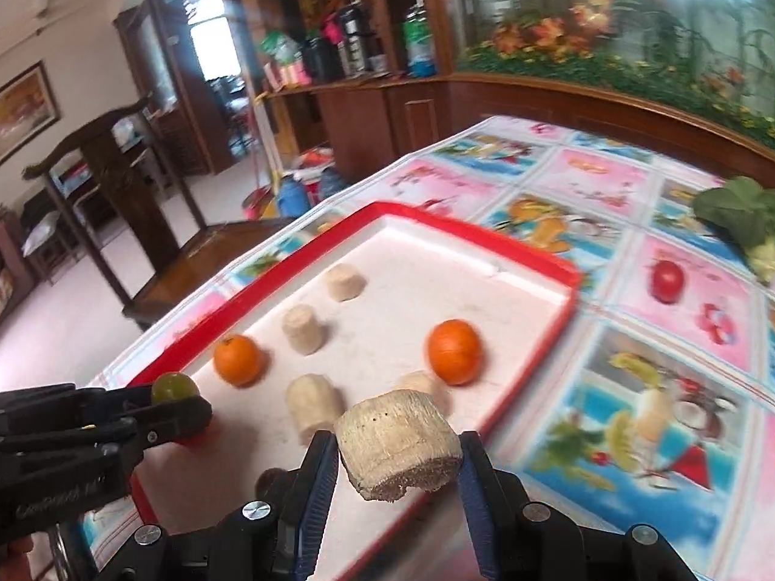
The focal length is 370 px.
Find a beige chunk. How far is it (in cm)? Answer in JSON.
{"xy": [396, 443], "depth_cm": 10.3}
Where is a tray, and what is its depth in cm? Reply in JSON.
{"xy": [430, 268], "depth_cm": 28.8}
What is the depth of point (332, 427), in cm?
18.6
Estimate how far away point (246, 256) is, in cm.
33.1
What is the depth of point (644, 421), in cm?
17.4
